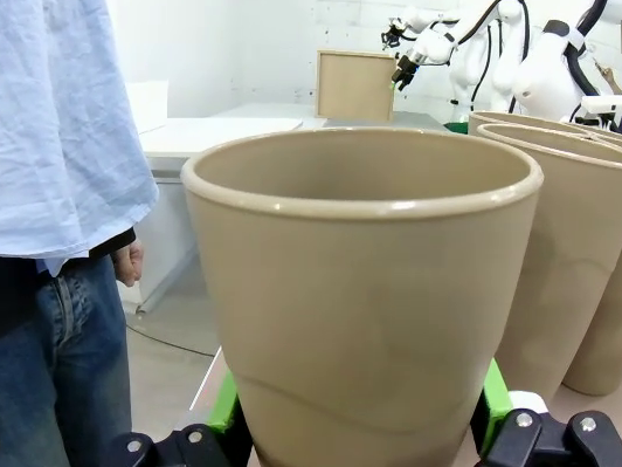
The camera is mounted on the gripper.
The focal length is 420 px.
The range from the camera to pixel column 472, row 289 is 6.7 cm.
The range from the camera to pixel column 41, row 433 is 36.5 cm.
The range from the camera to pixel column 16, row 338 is 33.7 cm.
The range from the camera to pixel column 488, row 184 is 10.1 cm.
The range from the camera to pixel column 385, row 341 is 6.7 cm.
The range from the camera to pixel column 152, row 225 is 213.1 cm.
